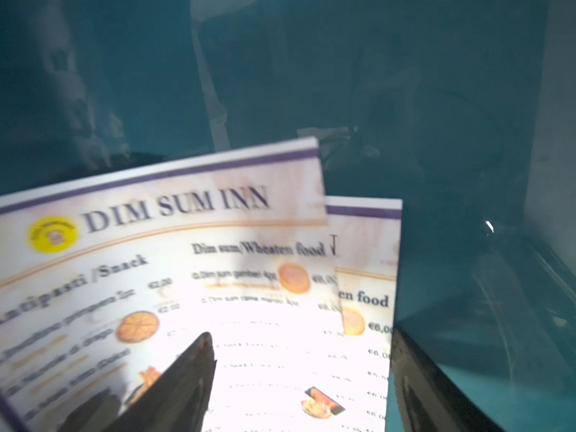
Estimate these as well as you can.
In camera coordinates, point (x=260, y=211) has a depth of eighty-seven millimetres.
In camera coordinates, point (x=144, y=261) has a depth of one hundred one millimetres.
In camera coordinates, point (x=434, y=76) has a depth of fifty-eight millimetres.
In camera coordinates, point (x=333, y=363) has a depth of one hundred one millimetres.
